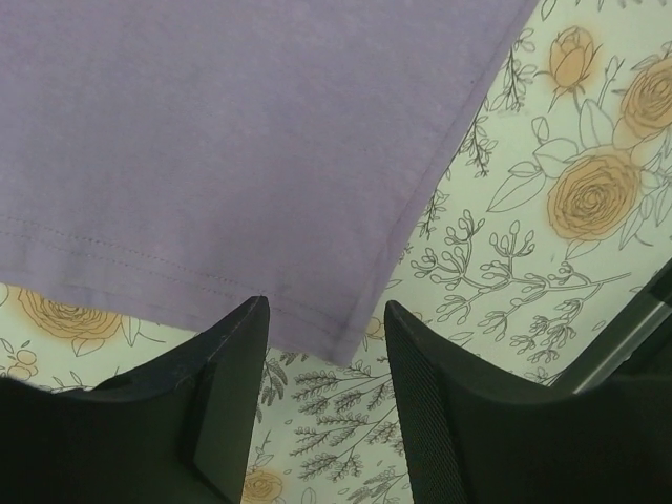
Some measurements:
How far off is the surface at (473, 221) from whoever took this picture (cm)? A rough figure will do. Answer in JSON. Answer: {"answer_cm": 17}
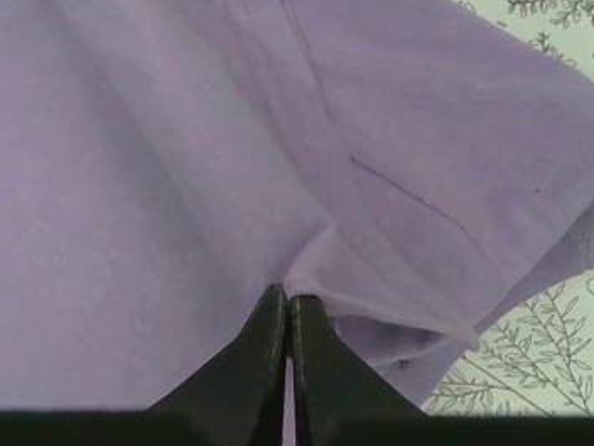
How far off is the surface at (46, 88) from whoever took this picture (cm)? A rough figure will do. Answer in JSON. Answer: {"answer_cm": 25}
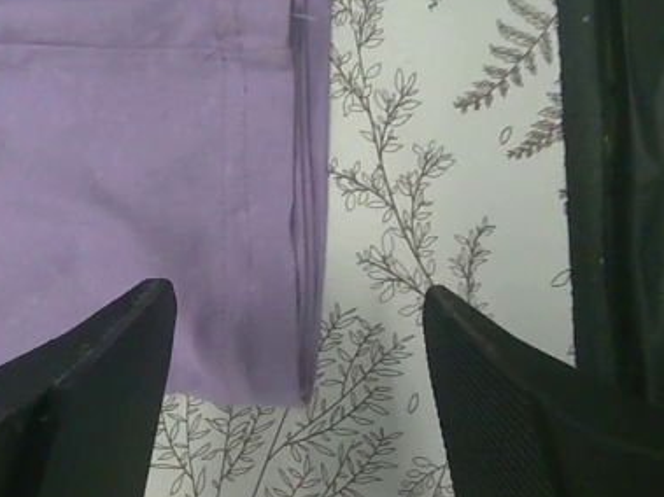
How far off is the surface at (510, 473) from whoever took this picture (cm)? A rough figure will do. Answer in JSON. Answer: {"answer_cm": 9}
